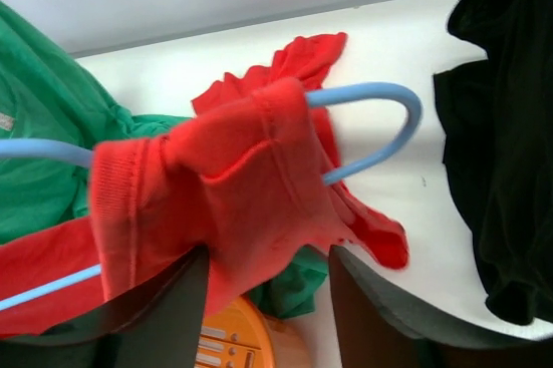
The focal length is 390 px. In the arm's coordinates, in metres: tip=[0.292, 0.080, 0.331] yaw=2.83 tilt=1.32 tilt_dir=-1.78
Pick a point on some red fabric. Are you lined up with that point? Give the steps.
Red fabric: pixel (156, 213)
Going straight down, the gripper lands at: (383, 336)
Error right in the image ≈ -0.024 m
Error up in the image ≈ 0.007 m
Image right, in the arm's axes = (cos(yaw), sin(yaw)) = (cos(2.83), sin(2.83)) = (-0.952, 0.307)
Image up, in the arm's axes = (-sin(yaw), cos(yaw)) = (-0.307, -0.952)
Move = error right × image right + error up × image up = -0.024 × (-0.952, 0.307) + 0.007 × (-0.307, -0.952) = (0.021, -0.014) m
Target = tip + move = (0.292, 0.080) + (0.021, -0.014) = (0.313, 0.066) m
Distance to move = √(0.021² + (-0.014)²) = 0.025 m
Lined up (within 0.02 m)? 0.025 ≥ 0.02, so no
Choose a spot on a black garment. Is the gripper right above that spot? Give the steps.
Black garment: pixel (513, 107)
Going straight down, the gripper lands at: (383, 336)
Error right in the image ≈ 0.136 m
Error up in the image ≈ 0.147 m
Image right, in the arm's axes = (cos(yaw), sin(yaw)) = (cos(2.83), sin(2.83)) = (-0.952, 0.307)
Image up, in the arm's axes = (-sin(yaw), cos(yaw)) = (-0.307, -0.952)
Move = error right × image right + error up × image up = 0.136 × (-0.952, 0.307) + 0.147 × (-0.307, -0.952) = (-0.175, -0.098) m
Target = tip + move = (0.292, 0.080) + (-0.175, -0.098) = (0.117, -0.018) m
Distance to move = √((-0.175)² + (-0.098)²) = 0.201 m
Lined up (within 0.02 m)? 0.201 ≥ 0.02, so no
